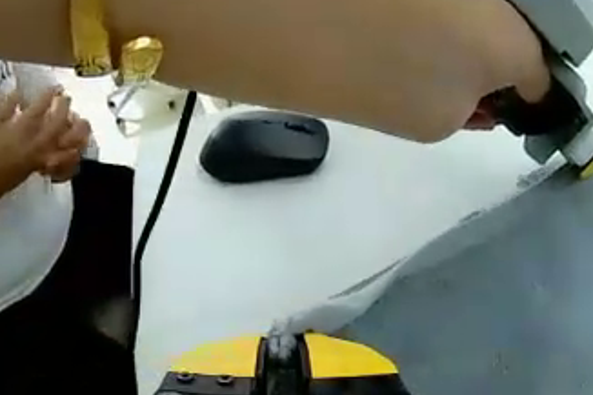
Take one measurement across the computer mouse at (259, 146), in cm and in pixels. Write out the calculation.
True size: about 9.5 cm
Opposite edges: (202, 146), (328, 146)
Size in pixels = 328 - 202 = 126 px
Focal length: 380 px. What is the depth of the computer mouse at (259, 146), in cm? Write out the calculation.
Distance = focal length * true size / size in pixels = 380 * 9.5 / 126 = 28.7 cm
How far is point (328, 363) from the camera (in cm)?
9.1
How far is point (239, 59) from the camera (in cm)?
8.5
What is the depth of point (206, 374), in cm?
8.5
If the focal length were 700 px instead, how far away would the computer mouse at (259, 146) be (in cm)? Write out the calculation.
Distance = focal length * true size / size in pixels = 700 * 9.5 / 126 = 52.8 cm
